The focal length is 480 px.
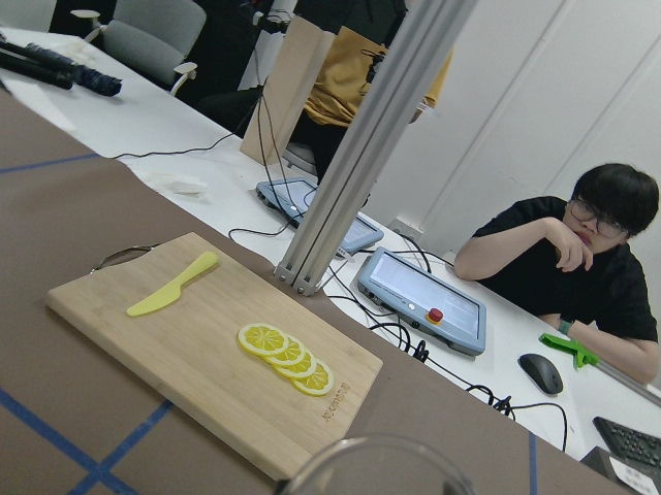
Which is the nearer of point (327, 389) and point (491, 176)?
point (327, 389)

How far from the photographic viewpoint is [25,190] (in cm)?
63.2

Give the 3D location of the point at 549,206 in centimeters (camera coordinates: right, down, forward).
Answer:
(62.4, -11.2, 136.5)

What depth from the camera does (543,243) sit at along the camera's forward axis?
1.289m

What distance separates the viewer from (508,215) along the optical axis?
1.383 m

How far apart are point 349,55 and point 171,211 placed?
3.752 ft

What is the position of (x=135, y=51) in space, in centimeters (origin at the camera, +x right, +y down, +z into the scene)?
(-99.2, -98.8, 241.4)

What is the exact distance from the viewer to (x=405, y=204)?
261.4 centimetres

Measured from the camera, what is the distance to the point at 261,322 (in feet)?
1.944

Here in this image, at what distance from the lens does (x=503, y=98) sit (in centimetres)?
229.7

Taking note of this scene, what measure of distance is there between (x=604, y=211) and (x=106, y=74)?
4.629 feet

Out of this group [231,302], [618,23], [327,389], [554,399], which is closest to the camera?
[327,389]

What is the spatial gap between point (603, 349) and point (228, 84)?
2142 mm

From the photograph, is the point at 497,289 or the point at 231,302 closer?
the point at 231,302

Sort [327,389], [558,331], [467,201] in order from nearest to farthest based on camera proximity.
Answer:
1. [327,389]
2. [558,331]
3. [467,201]

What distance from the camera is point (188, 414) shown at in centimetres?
45.6

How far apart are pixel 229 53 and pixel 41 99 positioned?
1.599m

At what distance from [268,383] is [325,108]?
1.336 m

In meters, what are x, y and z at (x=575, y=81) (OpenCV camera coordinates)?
(1.117, -0.752, 2.181)

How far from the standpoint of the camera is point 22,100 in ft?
3.334

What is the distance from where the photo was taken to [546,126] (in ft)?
7.472

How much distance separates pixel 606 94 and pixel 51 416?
2.444 metres

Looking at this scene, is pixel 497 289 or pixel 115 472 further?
pixel 497 289
